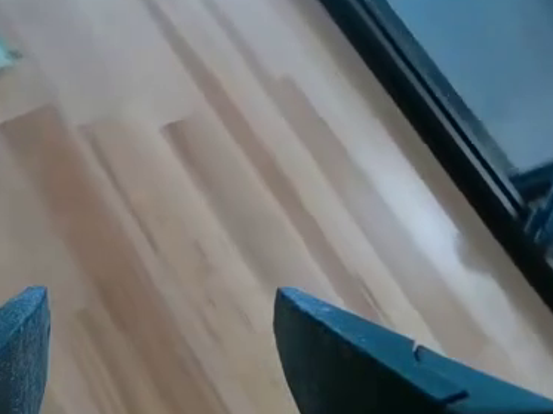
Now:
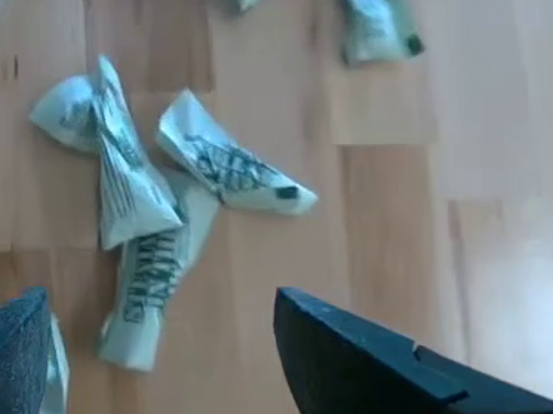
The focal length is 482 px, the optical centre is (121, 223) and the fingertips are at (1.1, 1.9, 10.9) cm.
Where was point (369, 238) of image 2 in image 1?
[36, 166]
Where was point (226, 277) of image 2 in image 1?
out of view
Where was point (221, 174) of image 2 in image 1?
out of view
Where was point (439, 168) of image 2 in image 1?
[65, 111]
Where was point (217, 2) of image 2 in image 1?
out of view
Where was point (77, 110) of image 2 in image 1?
out of view
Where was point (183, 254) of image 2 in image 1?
out of view
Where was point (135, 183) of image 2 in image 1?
out of view
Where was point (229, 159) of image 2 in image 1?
out of view
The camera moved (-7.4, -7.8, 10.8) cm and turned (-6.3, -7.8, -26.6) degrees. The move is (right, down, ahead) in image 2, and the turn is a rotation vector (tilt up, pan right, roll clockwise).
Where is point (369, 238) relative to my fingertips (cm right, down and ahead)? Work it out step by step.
Same point in image 1: (36, 166)
Lens distortion: small
With the camera's turn undone = (36, 166) rotated by (6.3, 7.8, 26.6) degrees = (146, 96)
Shift in x = 146 - 369 = -223 px
Pixels from centre = 146 - 121 = 25 px
Depth = (focal length * move right - pixels from centre * move ahead) / shift = (482 * (-7.4) - 25 * 10.8) / (-223) = (-3566.8 - 270) / (-223) = -3836.8 / (-223) = 17.2 cm
Right of the camera = (x - centre x) * depth / focal length = (369 - 121) * 17.2 / 482 = 8.8 cm
Down from the camera = (y - centre y) * depth / focal length = (238 - 223) * 17.2 / 482 = 0.5 cm
Offset = (right, down, depth) - fingertips = (8.8, 0.5, 17.2) - (1.1, 1.9, 10.9) = (7.7, -1.4, 6.3) cm
Between the fingers? no
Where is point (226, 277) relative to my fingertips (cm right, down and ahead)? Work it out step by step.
Same point in image 1: out of view, so can't triangulate
Depth: about 15.7 cm
Right of the camera = (x - centre x) * depth / focal length = (226 - 121) * 15.7 / 482 = 3.4 cm
Down from the camera = (y - centre y) * depth / focal length = (277 - 223) * 15.7 / 482 = 1.8 cm
Offset = (right, down, depth) - fingertips = (3.4, 1.8, 15.7) - (1.1, 1.9, 10.9) = (2.3, -0.1, 4.8) cm
Between the fingers? no
